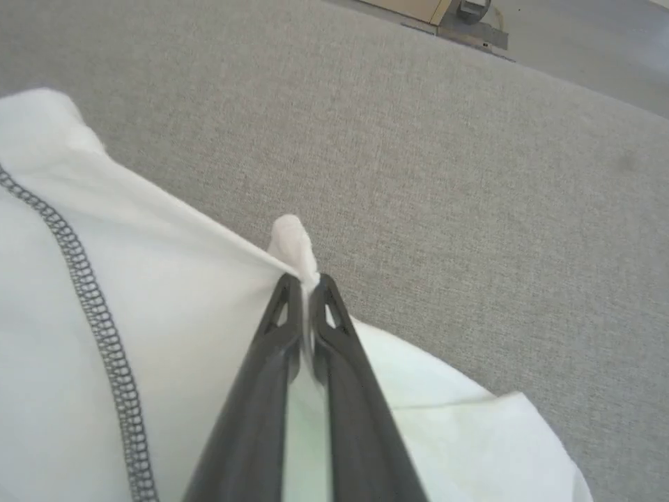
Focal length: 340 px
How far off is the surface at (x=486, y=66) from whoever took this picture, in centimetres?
24.1 centimetres

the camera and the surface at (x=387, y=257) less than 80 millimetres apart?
no

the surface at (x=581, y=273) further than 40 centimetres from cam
no

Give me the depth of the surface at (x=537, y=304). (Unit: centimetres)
19.6 centimetres

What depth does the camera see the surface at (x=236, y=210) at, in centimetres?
17.1 centimetres

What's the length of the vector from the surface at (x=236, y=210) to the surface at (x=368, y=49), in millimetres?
140 millimetres

